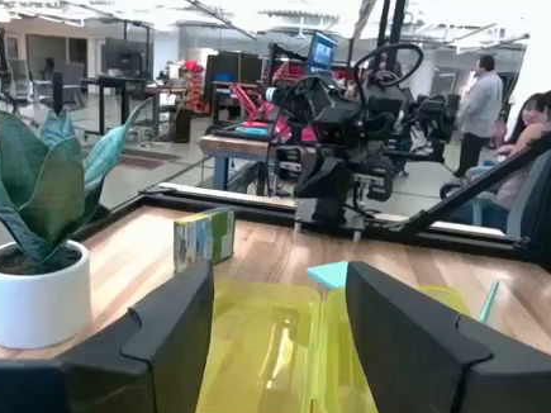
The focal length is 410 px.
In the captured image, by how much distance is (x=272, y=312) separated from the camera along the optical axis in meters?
0.461

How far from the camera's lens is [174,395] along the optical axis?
0.221 feet

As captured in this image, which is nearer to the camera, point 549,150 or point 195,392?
point 195,392

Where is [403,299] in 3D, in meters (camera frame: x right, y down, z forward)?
(0.025, 0.019, 0.083)

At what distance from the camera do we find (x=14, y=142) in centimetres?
29.5

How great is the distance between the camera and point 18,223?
0.334 m

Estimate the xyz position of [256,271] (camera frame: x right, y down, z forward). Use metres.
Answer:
(-0.027, 0.088, 0.555)

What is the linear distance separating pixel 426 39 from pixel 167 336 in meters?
4.692

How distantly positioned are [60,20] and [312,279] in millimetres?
4671

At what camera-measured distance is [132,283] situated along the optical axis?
48.5cm

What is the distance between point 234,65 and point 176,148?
123.4 cm

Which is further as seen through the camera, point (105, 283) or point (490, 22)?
point (490, 22)

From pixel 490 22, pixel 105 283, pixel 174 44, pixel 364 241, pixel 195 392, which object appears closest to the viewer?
pixel 195 392

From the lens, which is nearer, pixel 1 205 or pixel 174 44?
pixel 1 205

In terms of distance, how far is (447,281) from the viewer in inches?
23.37

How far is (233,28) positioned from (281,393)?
4.557m

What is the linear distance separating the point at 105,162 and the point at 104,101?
4393 millimetres

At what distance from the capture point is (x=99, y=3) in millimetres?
4215

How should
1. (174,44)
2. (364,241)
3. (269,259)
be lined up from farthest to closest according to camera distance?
(174,44)
(364,241)
(269,259)

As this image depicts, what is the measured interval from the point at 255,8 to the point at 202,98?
107.5 centimetres

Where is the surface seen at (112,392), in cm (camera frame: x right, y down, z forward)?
(-1.7, 2.0, 4.2)

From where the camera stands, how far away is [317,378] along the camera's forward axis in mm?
366

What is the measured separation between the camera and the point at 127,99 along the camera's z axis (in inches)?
170.13
